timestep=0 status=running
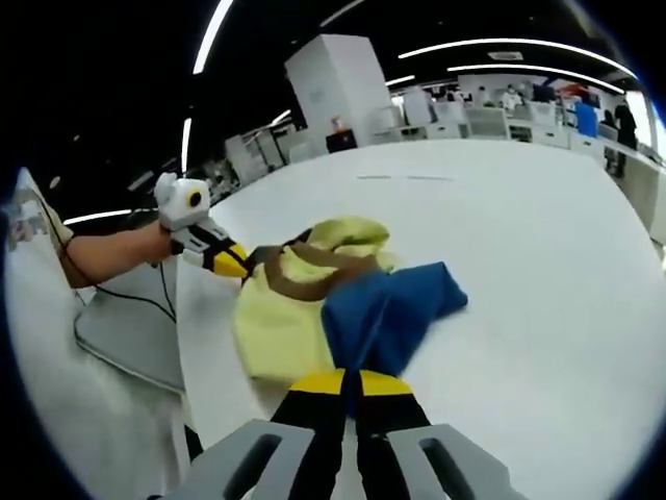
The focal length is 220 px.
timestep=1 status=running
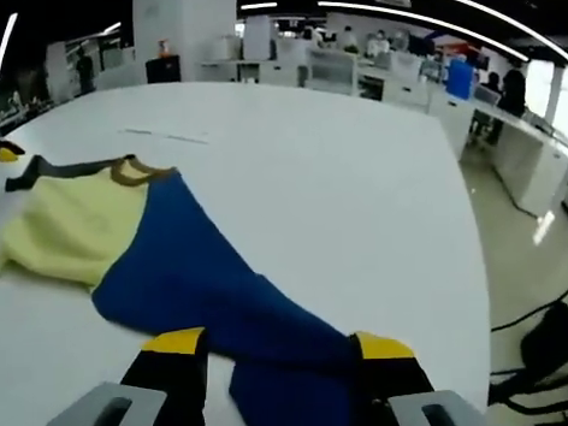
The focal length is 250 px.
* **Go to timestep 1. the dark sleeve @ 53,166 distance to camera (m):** 0.4
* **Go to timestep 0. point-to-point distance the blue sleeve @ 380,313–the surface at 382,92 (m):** 3.7
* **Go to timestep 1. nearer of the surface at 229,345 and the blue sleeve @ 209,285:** surface at 229,345
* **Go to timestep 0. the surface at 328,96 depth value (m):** 2.4
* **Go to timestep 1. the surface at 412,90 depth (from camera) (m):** 1.7
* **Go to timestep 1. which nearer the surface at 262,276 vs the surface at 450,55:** surface at 262,276
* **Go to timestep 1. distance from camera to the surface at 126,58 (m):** 2.6
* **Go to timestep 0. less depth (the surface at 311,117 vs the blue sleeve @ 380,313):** blue sleeve @ 380,313
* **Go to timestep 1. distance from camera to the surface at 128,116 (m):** 0.6
